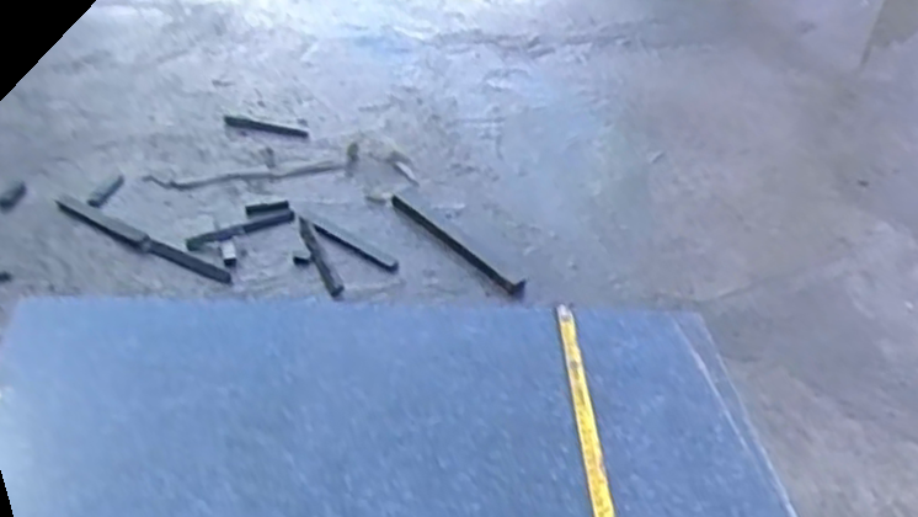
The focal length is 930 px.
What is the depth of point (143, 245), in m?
1.276
